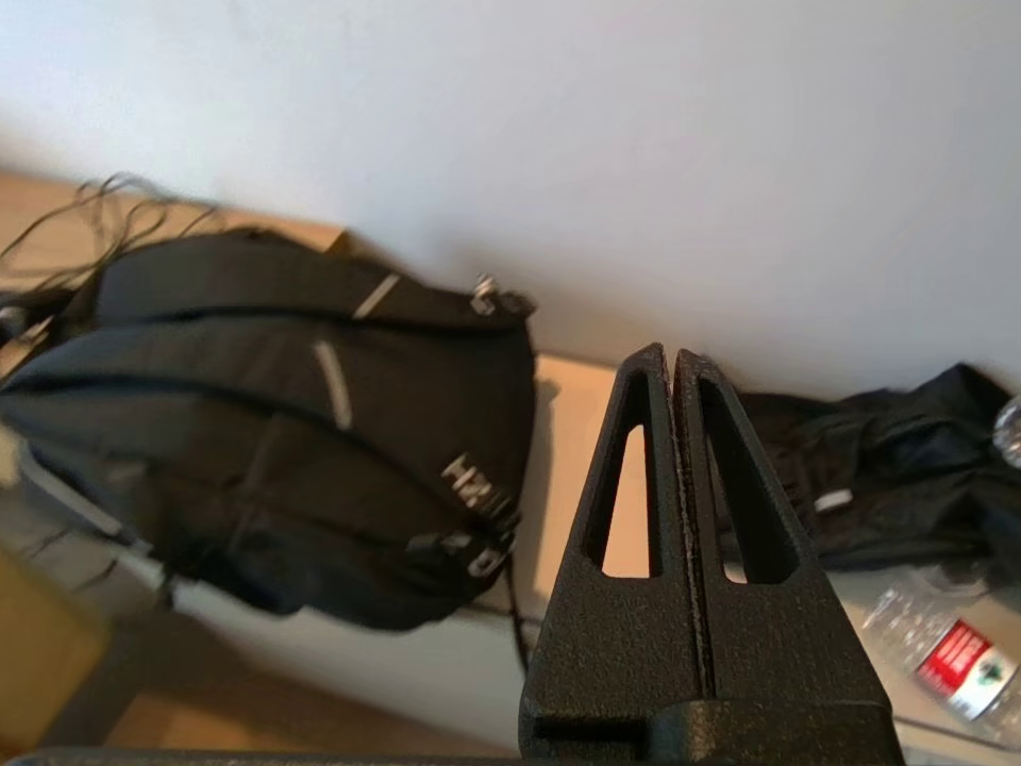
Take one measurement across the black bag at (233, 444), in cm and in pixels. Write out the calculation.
True size ≈ 30.1 cm
Edge pixels: (199, 579), (285, 239)
Apparent size = √((285 − 199)² + (579 − 239)²) = 351 px
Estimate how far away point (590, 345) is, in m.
0.85
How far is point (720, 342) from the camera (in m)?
0.78
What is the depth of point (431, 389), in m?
0.58
